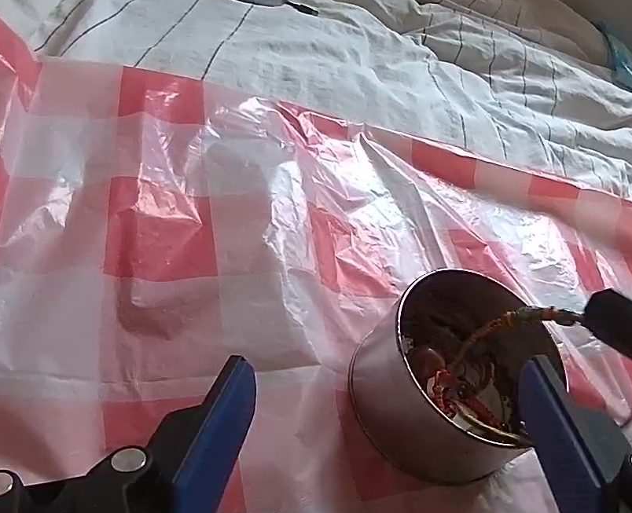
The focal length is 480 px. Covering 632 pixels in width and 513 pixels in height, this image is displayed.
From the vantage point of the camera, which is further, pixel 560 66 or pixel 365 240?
pixel 560 66

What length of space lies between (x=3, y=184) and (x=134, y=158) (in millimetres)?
74

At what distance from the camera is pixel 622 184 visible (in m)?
0.541

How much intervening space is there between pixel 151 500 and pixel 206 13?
0.454 meters

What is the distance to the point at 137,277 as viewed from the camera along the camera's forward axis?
8.29 inches

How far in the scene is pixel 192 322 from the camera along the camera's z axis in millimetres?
210

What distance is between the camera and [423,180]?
1.177ft

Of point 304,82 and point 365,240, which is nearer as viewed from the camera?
point 365,240

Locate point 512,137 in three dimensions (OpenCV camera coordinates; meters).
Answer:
(0.205, -0.126, 0.472)

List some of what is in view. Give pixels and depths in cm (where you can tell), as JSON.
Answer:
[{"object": "bracelet", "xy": [524, 316]}, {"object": "rumpled white duvet", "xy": [349, 44], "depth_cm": 48.2}, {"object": "round metal tin", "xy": [428, 421], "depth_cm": 18.5}, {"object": "red-and-white checked plastic sheet", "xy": [74, 280], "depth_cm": 19.4}]

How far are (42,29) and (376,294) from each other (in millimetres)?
320

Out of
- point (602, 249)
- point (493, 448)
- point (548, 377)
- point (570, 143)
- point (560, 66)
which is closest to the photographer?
point (548, 377)

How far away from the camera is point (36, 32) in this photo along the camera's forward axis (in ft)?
0.960

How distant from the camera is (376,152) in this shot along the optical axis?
1.166ft

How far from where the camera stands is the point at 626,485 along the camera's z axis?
0.064 m

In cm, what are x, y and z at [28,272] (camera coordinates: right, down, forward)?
(-12.5, 0.8, 18.3)

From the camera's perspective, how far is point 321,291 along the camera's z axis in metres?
0.247

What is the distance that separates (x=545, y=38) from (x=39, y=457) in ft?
3.142
